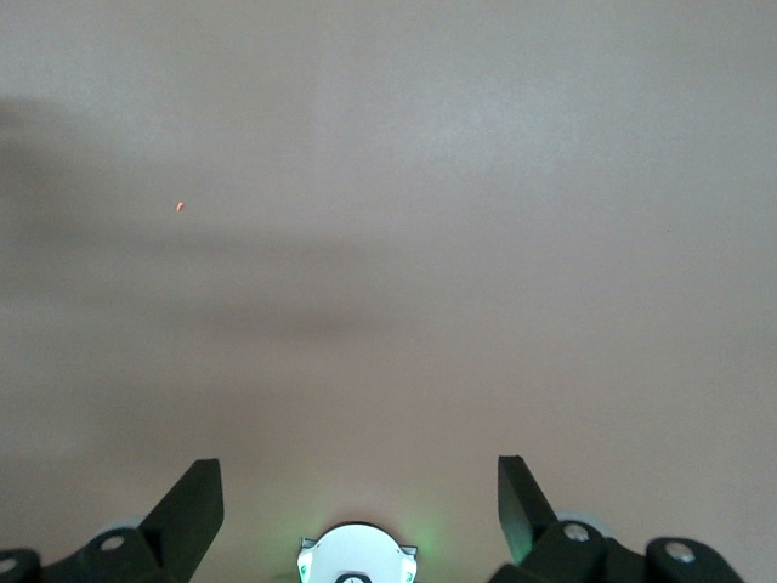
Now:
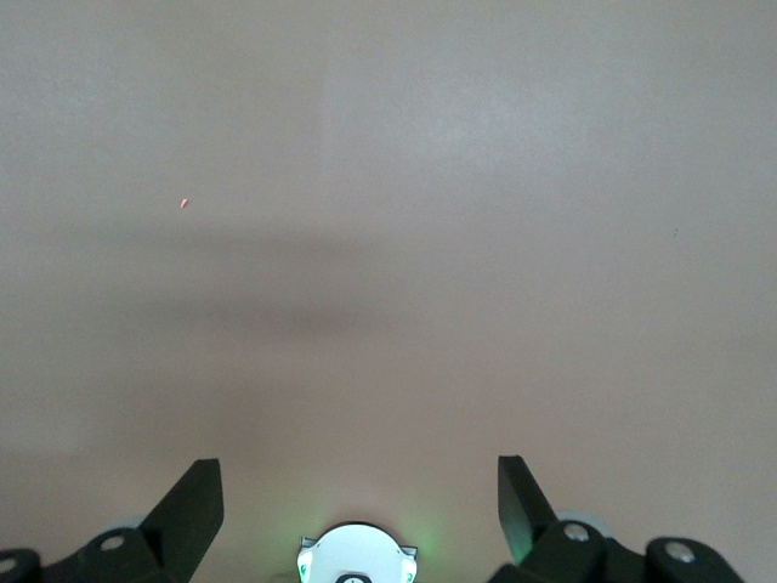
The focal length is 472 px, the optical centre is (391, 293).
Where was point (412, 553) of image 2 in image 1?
[412, 552]
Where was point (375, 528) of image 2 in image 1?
[375, 528]
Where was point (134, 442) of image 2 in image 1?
[133, 445]
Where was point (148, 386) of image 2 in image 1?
[147, 389]
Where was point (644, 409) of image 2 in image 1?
[641, 406]
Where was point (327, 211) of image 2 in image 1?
[321, 212]
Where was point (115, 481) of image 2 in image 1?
[116, 484]
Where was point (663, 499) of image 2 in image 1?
[662, 495]
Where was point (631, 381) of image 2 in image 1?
[628, 378]
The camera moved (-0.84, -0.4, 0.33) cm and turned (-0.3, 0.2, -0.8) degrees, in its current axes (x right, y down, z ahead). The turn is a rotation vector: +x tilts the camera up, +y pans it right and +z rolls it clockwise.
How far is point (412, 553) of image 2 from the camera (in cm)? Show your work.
In image 1: (412, 552)
Lens distortion: small
With the camera's turn undone = (412, 552) rotated by (0.3, -0.2, 0.8) degrees = (407, 549)
Parallax in x = 407 − 412 = -5 px, too small to triangulate
Depth by eye ≈ 73.6 cm
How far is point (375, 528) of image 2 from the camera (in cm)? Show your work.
In image 1: (375, 528)
Lens distortion: small
With the camera's turn undone = (375, 528) rotated by (0.3, -0.2, 0.8) degrees = (370, 525)
Parallax in x = 370 − 375 = -5 px, too small to triangulate
Depth by eye ≈ 73.2 cm
